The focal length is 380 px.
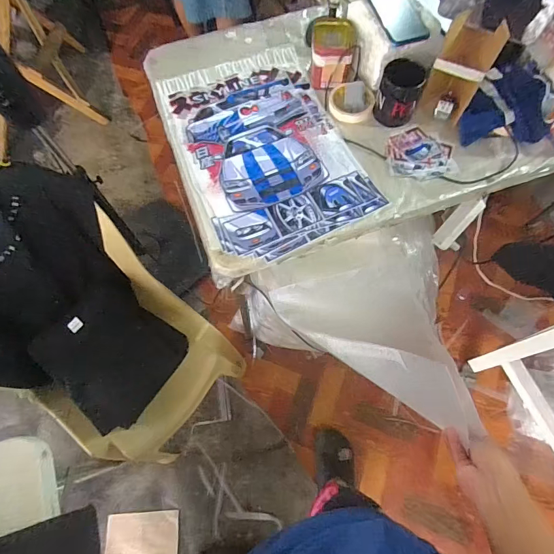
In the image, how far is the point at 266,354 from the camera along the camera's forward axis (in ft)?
4.704

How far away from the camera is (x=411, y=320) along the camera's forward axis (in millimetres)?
737

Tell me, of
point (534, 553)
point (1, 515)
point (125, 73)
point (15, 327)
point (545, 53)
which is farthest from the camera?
point (125, 73)

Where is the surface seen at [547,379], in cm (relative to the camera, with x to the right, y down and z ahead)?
(95.8, 36.2, 133.5)

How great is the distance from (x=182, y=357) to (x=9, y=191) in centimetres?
50.7

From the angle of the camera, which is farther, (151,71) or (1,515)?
(151,71)

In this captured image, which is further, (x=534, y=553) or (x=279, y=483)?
(x=279, y=483)

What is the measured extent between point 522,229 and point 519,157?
1087 mm

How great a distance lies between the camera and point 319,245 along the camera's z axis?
70.9cm

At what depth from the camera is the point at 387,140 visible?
2.629 ft

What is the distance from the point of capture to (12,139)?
5.814 feet

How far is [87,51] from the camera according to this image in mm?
2138

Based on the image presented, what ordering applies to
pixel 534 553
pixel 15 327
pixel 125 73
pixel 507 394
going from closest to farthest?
pixel 534 553 → pixel 15 327 → pixel 507 394 → pixel 125 73

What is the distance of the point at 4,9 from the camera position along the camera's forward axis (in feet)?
4.378

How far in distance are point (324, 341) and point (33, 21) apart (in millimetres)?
2095

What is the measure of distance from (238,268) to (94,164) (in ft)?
4.865

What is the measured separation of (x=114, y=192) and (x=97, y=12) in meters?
1.146

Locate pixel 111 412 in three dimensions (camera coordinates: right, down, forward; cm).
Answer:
(-38.0, 31.1, 86.5)

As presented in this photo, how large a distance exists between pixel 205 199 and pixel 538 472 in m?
1.391

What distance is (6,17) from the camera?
4.439ft

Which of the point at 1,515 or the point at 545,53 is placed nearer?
the point at 1,515

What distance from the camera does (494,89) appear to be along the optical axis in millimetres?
789

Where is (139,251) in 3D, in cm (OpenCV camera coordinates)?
(-52.0, -9.5, 142.7)
